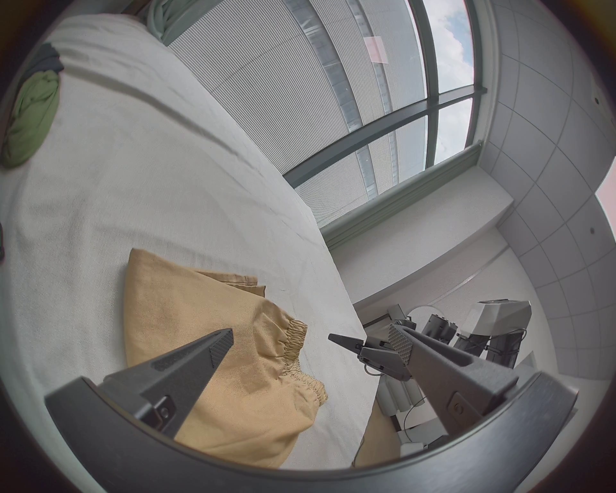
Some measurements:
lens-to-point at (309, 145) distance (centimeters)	122
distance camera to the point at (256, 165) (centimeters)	71
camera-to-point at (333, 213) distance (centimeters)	184
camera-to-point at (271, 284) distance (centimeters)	35
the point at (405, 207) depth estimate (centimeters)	191
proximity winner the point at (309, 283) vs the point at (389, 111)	point at (309, 283)
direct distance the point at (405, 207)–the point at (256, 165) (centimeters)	192
